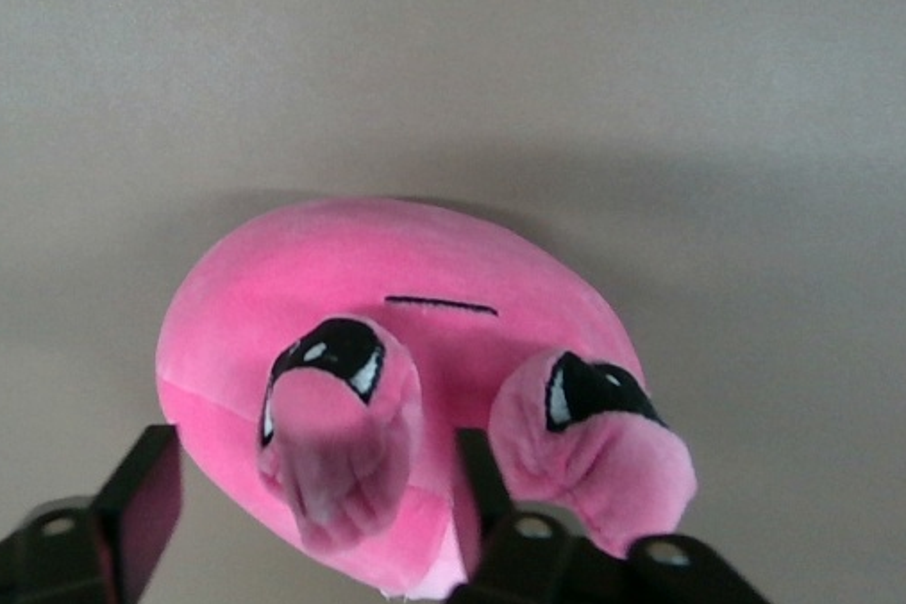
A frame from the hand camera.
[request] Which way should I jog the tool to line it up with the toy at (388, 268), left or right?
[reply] right
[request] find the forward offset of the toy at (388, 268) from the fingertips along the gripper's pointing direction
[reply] 5.5 cm
